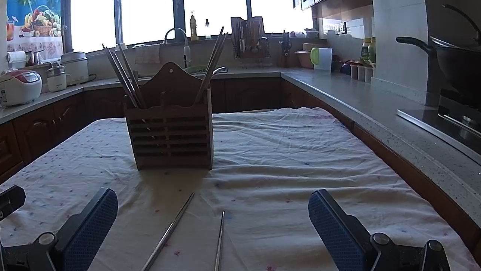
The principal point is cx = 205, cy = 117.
pos of the rice cooker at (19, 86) relative to cam, x right, y down, z forward, in centimetres -> [-112.2, -21.2, 98.0]
